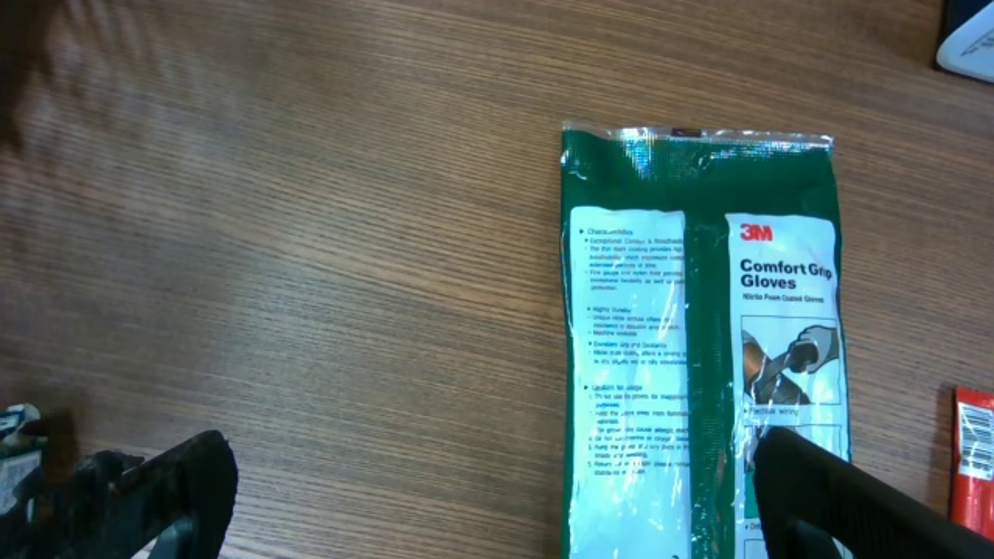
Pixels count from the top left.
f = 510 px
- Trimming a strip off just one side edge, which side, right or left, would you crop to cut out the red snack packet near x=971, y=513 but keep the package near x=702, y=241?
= right
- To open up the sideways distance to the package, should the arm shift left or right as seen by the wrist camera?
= left
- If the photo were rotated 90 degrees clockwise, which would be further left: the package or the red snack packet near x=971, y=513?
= the red snack packet
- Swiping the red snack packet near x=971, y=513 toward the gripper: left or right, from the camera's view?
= left
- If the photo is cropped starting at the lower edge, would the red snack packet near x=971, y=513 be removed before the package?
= yes
